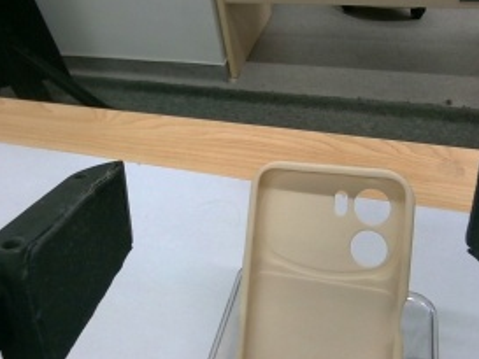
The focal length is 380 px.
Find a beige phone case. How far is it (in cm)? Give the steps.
Pixel: (327, 258)
Opposite edges: (244, 260), (408, 272)
Span in pixels = sqrt((408 - 244)^2 + (272 - 260)^2) = 164 px
True span ≈ 8.0 cm
Depth = focal length * true span / span in pixels = 380 * 8.0 / 164 = 18.5 cm
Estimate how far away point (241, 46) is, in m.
1.60
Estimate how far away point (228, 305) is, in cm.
26.4
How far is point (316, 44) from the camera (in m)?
1.73
